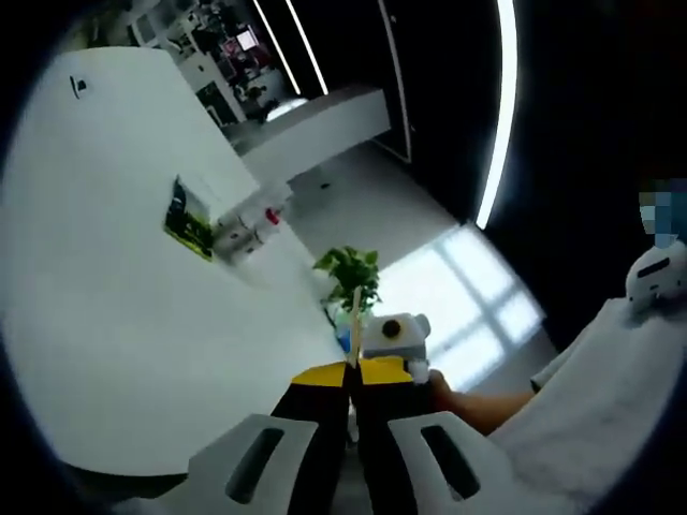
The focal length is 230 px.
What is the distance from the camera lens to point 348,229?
3.055 meters

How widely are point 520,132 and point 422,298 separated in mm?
2150

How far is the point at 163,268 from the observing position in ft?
0.732

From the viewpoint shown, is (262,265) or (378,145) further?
(378,145)

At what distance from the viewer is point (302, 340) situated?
22.61 inches

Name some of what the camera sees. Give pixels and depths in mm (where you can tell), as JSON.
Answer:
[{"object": "flat green-and-black sachet", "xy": [187, 219], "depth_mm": 320}, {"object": "green potted plant", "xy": [349, 270], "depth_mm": 1136}, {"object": "white sleeve", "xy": [585, 413]}, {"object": "red cap", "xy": [273, 217], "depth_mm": 437}]

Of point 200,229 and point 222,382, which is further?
point 200,229

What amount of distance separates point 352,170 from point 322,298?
292.6 centimetres

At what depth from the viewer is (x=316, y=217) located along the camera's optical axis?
10.631 ft

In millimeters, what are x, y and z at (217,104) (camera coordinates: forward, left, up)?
(1726, 1395, 1634)

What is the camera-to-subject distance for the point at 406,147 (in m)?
3.154

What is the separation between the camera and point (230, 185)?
0.656 m

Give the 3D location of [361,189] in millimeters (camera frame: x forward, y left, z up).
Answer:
(3346, -202, 1030)

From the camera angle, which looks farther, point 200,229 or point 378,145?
point 378,145

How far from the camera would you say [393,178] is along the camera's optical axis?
11.027 ft

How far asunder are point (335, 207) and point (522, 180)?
2.531m

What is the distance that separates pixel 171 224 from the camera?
271 millimetres

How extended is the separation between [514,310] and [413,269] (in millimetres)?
1402
